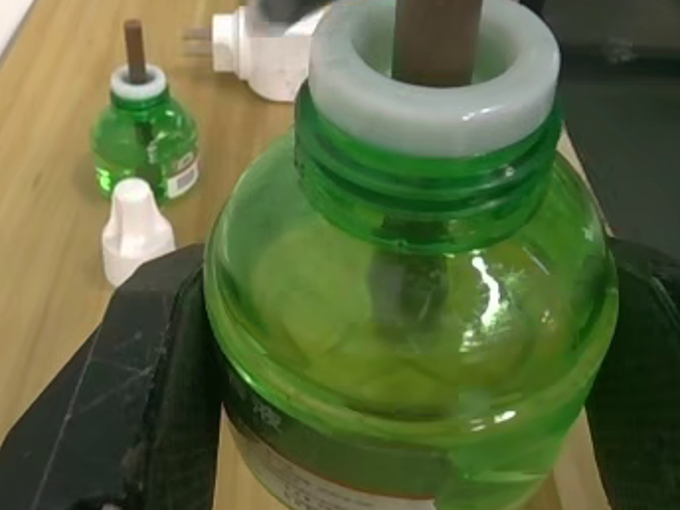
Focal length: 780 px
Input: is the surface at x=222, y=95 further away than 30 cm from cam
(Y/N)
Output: Y
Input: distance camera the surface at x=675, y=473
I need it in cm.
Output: Roughly 7.0 cm from the viewpoint.
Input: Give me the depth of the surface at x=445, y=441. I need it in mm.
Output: The depth is 72 mm.
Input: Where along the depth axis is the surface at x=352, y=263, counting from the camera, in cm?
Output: I'd estimate 6.9 cm.
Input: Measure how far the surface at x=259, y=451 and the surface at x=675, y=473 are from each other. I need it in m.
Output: About 0.039 m.
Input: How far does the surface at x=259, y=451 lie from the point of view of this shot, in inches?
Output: Estimated at 3.1 in.
